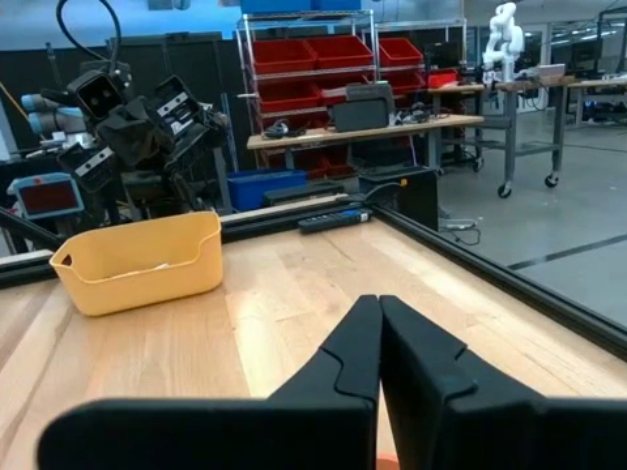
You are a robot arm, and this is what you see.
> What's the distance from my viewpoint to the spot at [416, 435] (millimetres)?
The distance between the lens and the spot at [416, 435] is 71 millimetres.
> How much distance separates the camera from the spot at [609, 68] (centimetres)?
The spot at [609, 68] sits 520.0 centimetres from the camera.
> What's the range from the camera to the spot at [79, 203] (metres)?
From the viewpoint of this photo, the spot at [79, 203] is 2.286 metres away.
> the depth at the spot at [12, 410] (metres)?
From where the picture was taken, the spot at [12, 410] is about 0.386 metres away.
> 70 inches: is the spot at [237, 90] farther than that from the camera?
Yes.
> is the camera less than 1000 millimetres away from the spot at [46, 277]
Yes.
